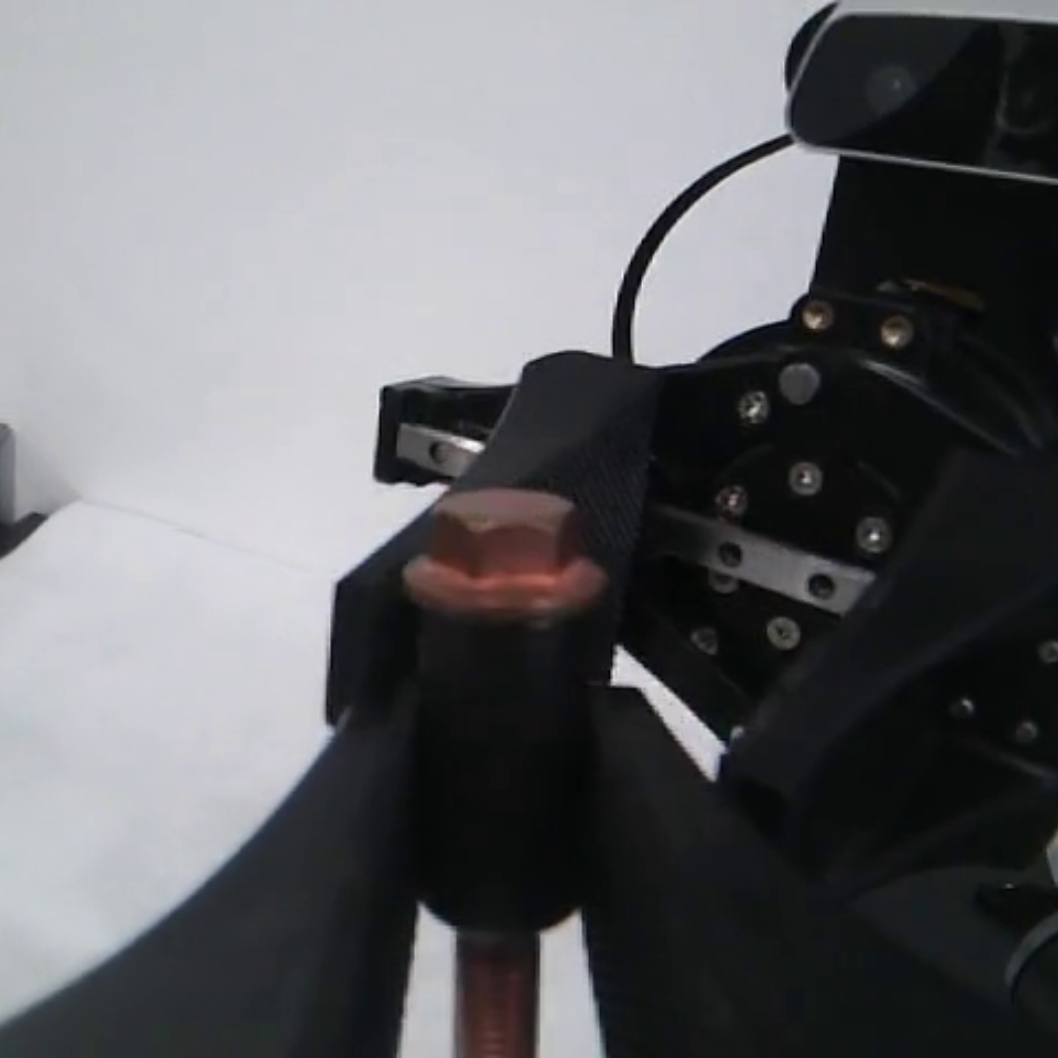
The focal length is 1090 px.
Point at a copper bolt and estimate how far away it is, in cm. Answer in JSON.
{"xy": [503, 556], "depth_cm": 10.3}
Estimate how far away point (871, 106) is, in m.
0.178
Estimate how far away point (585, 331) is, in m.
0.654
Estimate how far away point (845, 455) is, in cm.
18.3
